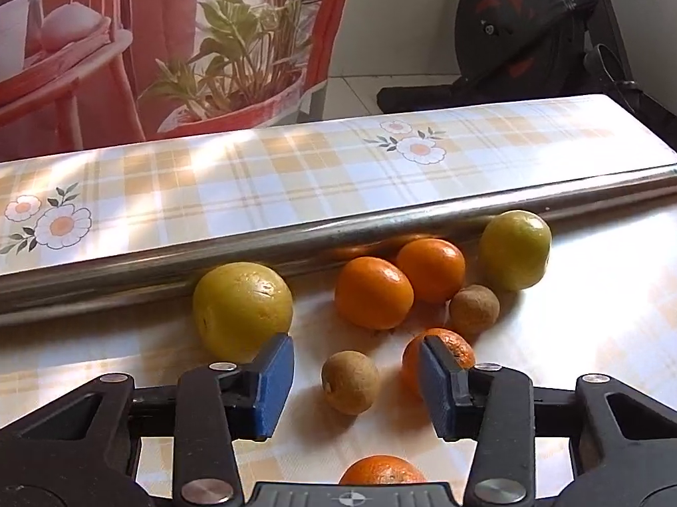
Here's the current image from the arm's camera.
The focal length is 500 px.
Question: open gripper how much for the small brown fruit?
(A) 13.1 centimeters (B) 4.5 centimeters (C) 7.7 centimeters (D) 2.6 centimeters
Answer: D

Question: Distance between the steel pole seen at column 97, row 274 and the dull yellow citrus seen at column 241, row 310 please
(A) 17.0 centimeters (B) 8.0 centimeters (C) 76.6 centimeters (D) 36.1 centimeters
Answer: B

